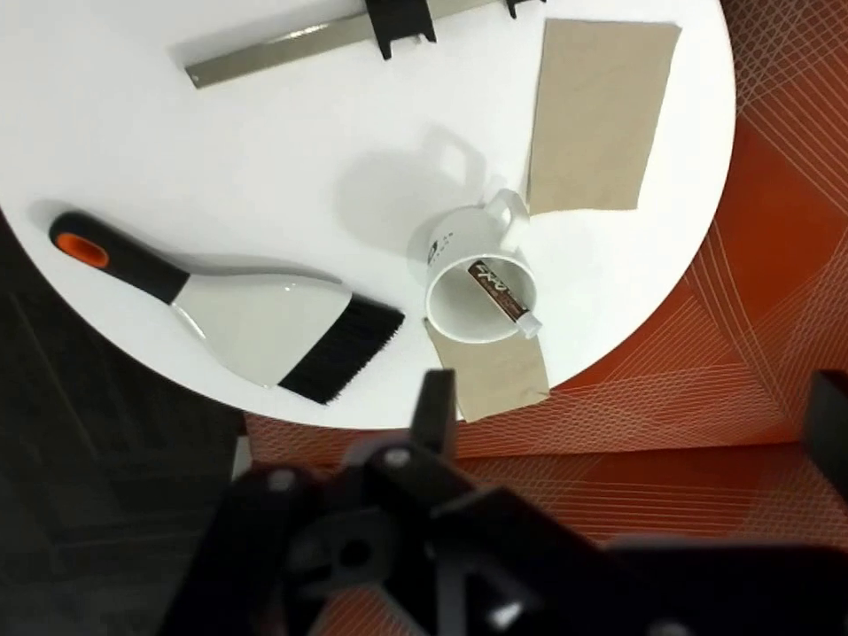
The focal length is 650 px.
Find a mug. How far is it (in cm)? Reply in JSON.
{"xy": [459, 244], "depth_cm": 51.5}
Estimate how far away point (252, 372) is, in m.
0.630
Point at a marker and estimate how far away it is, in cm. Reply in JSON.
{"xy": [499, 290], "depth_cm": 54.7}
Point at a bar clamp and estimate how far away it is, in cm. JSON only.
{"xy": [338, 36], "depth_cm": 45.6}
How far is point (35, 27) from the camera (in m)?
0.420
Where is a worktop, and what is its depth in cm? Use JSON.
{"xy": [262, 168], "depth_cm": 51.8}
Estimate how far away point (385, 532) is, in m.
0.114
